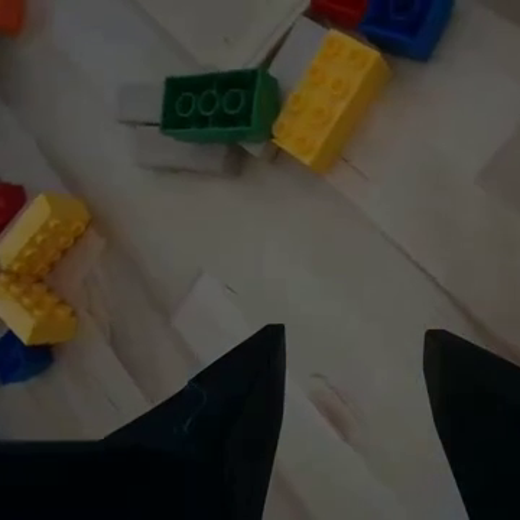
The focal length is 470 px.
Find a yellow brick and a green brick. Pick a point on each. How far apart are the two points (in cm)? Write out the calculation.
Yellow brick: pixel (345, 78), depth ~ 23.1 cm
Green brick: pixel (220, 107), depth ~ 24.6 cm
Difference across the image ~ 6.6 cm
Depth difference = 24.6 - 23.1 = 1.5 cm
Total distance = sqrt(difference across the image**2 + depth difference**2) = sqrt(6.6**2 + 1.5**2) = 6.8 cm
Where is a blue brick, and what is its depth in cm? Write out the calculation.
Position in the image: (403, 26)
Edge pixels: (358, 30), (444, 30)
Size in the image = 444 - 358 = 86 px
Actual size ~ 4.1 cm
Depth = focal length * actual size / size in the image = 470 * 4.1 / 86 = 22.4 cm
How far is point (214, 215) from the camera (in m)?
0.287
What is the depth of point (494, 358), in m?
0.086
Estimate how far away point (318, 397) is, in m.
0.250
